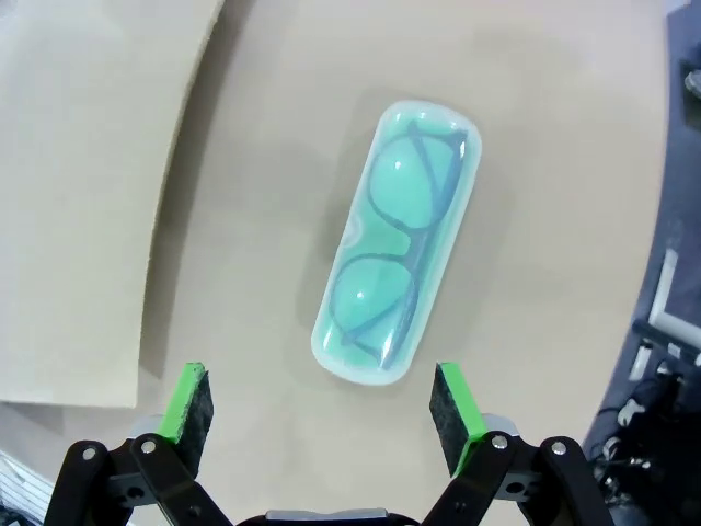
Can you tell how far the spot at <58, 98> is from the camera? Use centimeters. That's 16.0 cm.
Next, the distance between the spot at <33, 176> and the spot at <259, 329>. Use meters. My estimate is 0.170 m.
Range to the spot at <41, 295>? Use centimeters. 18.3 cm, roughly.
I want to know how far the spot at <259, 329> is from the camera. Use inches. Around 9.8 in.
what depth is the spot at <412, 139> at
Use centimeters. 21.1 cm.
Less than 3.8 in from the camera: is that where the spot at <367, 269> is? no
